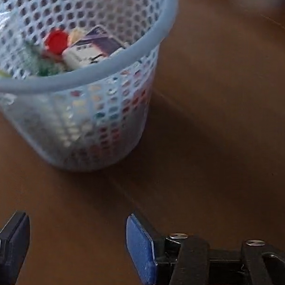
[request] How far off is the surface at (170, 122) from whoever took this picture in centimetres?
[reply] 46.4
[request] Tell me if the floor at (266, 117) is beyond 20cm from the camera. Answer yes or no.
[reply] yes
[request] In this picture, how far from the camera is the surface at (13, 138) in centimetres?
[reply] 46.2
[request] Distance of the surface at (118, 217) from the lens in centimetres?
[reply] 38.9
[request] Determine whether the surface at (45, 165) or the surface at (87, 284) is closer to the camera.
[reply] surface at (87, 284)
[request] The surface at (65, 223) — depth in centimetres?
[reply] 38.7
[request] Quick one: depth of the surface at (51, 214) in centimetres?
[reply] 39.3
